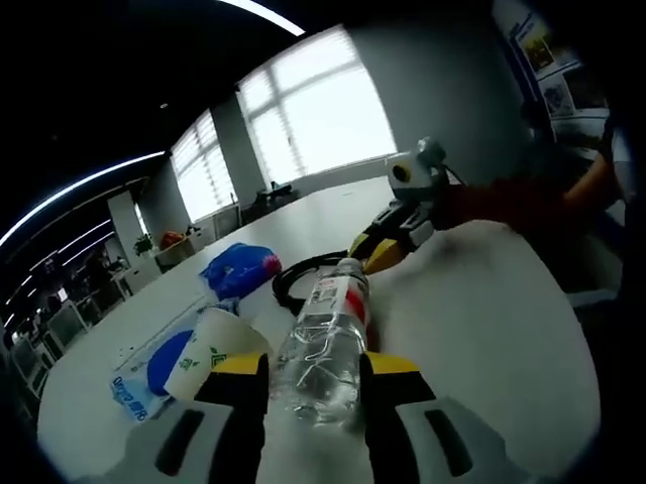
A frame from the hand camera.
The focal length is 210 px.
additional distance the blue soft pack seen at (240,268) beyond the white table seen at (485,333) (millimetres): 221
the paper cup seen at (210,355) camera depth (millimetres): 131
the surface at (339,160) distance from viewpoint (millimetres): 2198
